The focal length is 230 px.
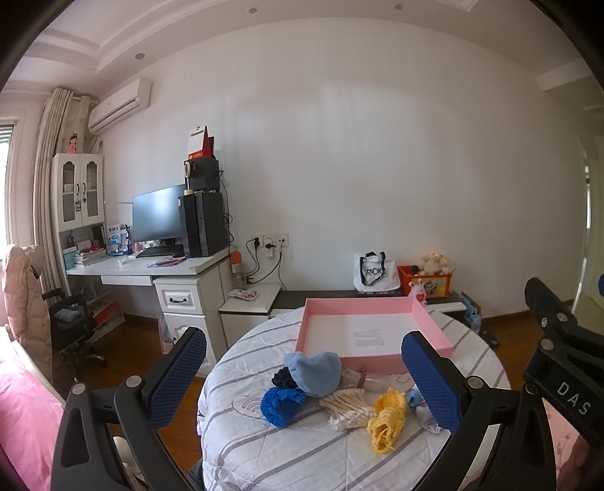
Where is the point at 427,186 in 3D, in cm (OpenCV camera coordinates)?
(94.3, -58.6, 156.9)

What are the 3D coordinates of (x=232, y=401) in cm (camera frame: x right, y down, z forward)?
(-13.7, 26.5, 38.8)

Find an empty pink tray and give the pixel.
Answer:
[373, 334]

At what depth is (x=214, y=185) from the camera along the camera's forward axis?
1.666 meters

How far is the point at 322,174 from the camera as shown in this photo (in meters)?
1.697

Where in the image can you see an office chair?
[71, 325]

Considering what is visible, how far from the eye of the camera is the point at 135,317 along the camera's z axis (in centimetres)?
246.9

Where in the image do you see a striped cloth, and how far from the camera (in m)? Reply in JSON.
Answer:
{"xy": [302, 453], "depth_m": 0.283}

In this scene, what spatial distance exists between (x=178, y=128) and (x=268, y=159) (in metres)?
1.038

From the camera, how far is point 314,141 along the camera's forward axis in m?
1.639

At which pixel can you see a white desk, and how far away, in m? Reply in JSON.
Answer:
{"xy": [151, 270], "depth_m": 1.512}

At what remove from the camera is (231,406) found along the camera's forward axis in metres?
0.378

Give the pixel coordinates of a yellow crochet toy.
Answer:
[387, 419]

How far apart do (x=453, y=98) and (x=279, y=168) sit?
1620 millimetres

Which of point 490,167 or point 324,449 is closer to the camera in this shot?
point 324,449

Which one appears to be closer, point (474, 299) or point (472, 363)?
point (472, 363)

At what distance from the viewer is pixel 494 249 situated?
5.131 ft

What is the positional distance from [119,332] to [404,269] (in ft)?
10.459

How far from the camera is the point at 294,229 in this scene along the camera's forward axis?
1.840m

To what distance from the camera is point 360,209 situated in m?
1.712

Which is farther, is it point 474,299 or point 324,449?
point 474,299

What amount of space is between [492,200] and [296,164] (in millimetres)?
1650

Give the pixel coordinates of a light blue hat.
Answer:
(315, 371)
